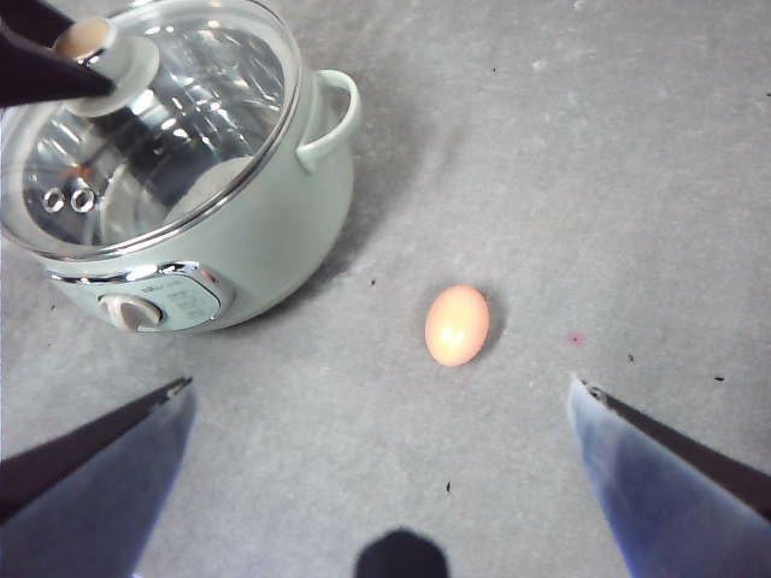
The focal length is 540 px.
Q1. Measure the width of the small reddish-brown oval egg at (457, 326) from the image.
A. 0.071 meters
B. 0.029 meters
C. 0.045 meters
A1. C

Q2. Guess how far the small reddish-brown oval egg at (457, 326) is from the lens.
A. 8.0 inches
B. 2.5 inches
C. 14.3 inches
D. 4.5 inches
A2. C

